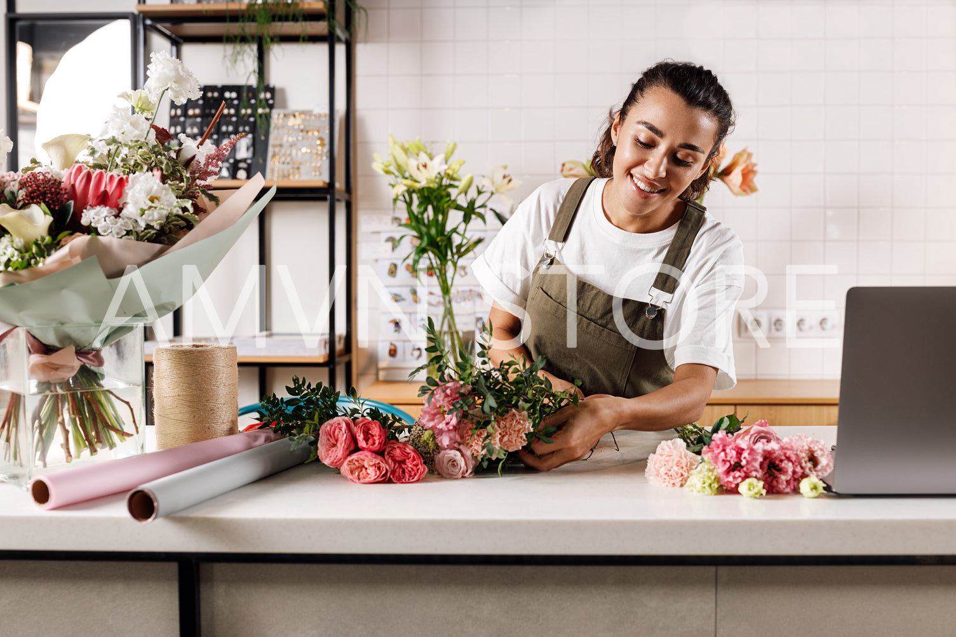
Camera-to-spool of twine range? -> 1.44 m.
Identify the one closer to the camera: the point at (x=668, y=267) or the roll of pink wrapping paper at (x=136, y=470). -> The roll of pink wrapping paper at (x=136, y=470).
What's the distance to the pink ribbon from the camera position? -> 1.32 m.
